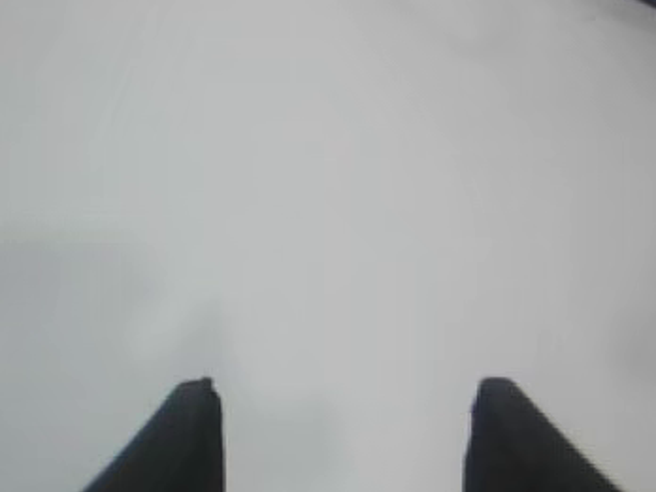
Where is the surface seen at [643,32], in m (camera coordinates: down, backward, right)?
(-0.105, -0.454, 0.155)

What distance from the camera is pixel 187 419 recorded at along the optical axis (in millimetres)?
104

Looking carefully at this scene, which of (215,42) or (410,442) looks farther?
(215,42)

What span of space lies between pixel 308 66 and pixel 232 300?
0.139 metres

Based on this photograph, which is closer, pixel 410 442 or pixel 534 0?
pixel 410 442

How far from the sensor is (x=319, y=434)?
350 millimetres

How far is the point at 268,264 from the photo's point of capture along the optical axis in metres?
0.397

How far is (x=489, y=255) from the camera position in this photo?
388 mm

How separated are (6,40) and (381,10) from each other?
7.99 inches

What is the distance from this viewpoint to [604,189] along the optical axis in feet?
1.319

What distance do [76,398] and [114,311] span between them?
0.040 m

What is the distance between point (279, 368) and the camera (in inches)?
14.47

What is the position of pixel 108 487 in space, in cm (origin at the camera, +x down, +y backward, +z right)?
(2.3, -9.1, -2.1)

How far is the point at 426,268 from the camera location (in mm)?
388

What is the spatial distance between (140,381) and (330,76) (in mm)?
180

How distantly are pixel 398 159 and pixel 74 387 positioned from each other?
172mm

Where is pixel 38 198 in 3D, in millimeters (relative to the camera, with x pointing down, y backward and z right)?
(-22, -431, -134)

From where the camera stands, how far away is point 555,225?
0.394 m

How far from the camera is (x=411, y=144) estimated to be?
427 mm

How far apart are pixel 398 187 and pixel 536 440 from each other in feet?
1.042
